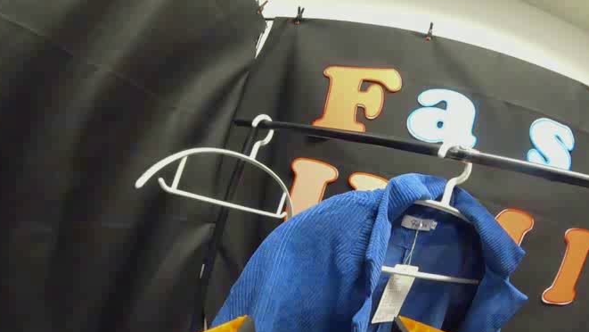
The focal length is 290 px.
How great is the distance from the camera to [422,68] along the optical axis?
0.88 meters

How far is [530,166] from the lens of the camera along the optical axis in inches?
9.71

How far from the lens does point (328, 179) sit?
86.7cm

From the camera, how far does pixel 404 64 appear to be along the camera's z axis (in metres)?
0.90

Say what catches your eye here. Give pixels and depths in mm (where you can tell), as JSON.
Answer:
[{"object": "blue corduroy jacket", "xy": [312, 303], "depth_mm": 263}, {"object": "black rail", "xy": [561, 174], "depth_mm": 219}, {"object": "empty white hanger", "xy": [205, 174]}]

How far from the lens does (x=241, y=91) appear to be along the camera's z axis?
1.06m

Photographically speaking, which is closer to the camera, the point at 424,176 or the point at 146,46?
the point at 424,176

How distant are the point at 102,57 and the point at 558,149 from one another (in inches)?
51.35

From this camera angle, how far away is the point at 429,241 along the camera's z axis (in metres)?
0.31

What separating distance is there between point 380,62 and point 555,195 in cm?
79.0

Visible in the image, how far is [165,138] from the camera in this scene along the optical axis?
75.4cm

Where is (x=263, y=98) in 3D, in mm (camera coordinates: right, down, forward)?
(-121, -287, 1041)

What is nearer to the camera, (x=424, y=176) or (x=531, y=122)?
(x=424, y=176)

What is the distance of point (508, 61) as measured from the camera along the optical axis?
0.77 meters

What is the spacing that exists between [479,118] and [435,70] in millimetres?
250

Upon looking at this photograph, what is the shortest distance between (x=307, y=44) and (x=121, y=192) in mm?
910

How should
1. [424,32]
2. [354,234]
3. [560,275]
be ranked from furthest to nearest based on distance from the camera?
[424,32] → [560,275] → [354,234]

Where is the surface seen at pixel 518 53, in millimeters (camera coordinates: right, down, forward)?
(847, -521, 773)
